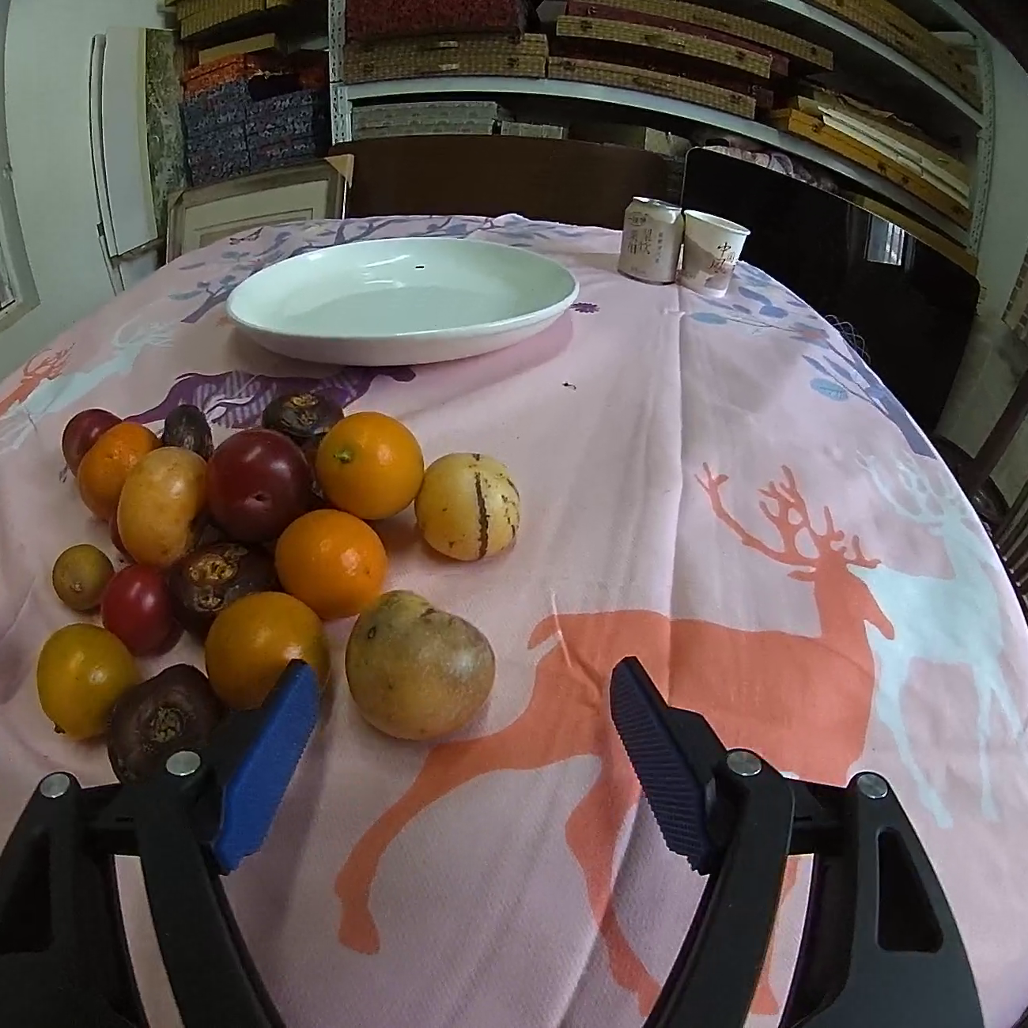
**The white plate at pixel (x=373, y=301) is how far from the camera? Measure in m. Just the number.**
0.348

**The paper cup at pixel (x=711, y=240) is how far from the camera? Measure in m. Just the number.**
0.370

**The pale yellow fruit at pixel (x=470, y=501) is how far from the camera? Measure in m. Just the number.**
0.163

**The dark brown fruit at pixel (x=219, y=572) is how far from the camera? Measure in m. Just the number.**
0.145

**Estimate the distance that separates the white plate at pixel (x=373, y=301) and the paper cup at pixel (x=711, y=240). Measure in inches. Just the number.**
13.1

